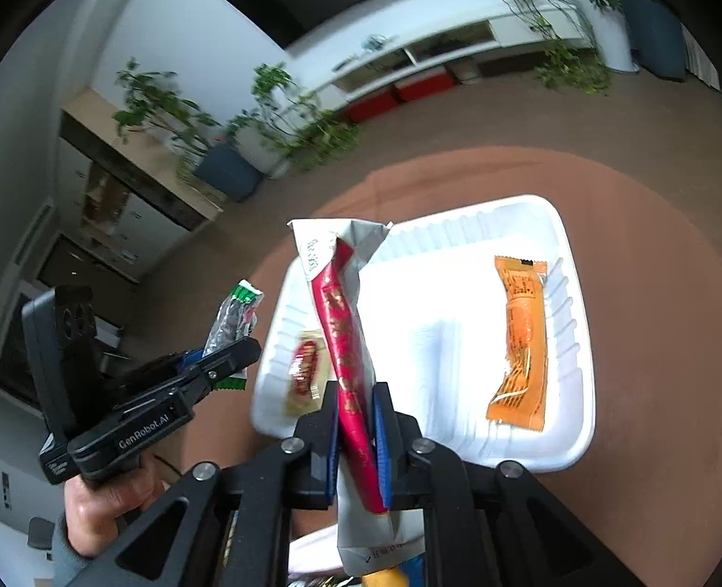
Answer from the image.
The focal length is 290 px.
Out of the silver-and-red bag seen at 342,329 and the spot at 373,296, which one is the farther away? spot at 373,296
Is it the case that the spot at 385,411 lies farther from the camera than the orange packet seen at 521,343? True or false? False
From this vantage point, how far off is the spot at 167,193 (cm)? 229.2
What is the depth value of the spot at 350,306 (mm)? 113
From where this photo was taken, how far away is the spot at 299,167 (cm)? 190.8
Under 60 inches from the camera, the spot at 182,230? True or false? False
